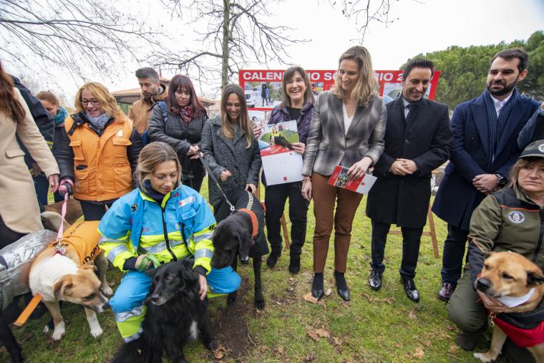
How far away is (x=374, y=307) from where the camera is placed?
114 inches

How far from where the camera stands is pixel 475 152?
273 centimetres

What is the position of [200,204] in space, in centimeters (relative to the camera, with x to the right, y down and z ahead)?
(-71, 23, 242)

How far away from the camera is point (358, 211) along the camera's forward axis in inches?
274

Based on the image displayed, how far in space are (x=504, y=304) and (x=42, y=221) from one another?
4.69 m

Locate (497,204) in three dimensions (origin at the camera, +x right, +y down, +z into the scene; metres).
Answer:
(2.05, 0.21, 2.22)

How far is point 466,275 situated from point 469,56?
28.2 m

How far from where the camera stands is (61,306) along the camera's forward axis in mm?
2801

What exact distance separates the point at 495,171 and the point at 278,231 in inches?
103

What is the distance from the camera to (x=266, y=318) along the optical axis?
270 cm

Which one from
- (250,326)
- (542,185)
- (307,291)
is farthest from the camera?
(307,291)

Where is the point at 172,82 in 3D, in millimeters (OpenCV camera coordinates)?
(-1333, -1328, 3287)

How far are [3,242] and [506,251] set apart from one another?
451 cm

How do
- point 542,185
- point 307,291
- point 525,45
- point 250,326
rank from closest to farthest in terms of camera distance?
point 542,185, point 250,326, point 307,291, point 525,45

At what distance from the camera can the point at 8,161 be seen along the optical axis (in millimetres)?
2197

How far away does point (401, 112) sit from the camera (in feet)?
8.94

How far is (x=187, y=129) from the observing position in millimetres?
3434

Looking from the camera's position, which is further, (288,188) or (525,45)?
(525,45)

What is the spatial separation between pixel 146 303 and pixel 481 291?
2.79 m

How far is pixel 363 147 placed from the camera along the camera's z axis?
265cm

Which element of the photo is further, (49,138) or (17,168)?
(49,138)

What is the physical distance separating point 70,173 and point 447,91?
93.4 feet
